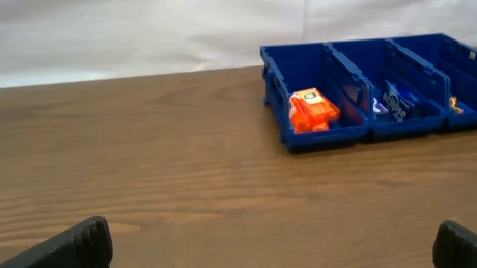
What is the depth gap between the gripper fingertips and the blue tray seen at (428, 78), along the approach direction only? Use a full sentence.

Counting only the direction the gripper points, the blue tray seen at (428, 78) is ahead of the jaw tips by 34.2 cm.

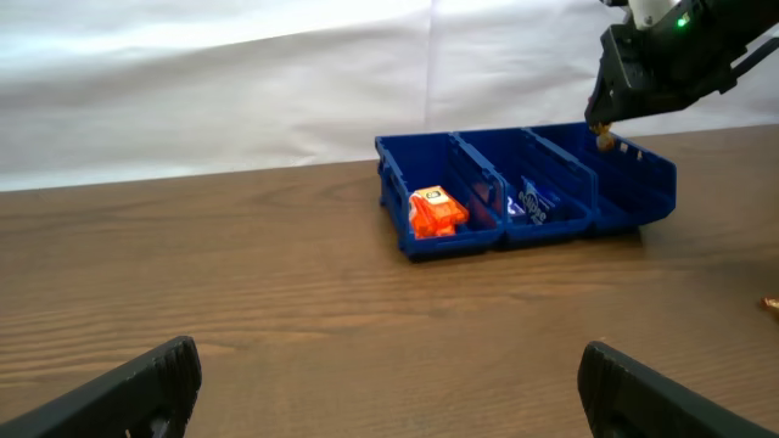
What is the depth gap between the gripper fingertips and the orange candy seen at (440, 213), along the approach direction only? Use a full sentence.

Counting only the direction the gripper points, the orange candy seen at (440, 213) is ahead of the jaw tips by 30.1 cm.

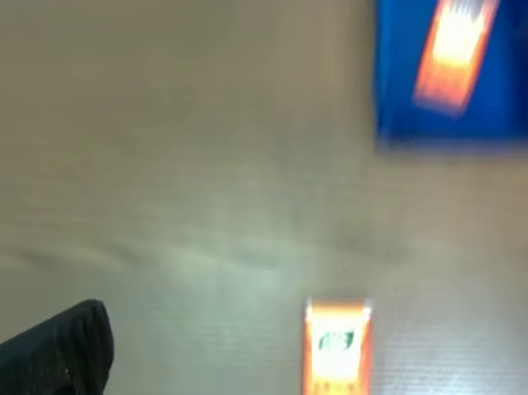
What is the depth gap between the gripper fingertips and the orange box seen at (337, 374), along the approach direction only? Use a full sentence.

Counting only the direction the gripper points, the orange box seen at (337, 374) is ahead of the jaw tips by 11.9 cm.

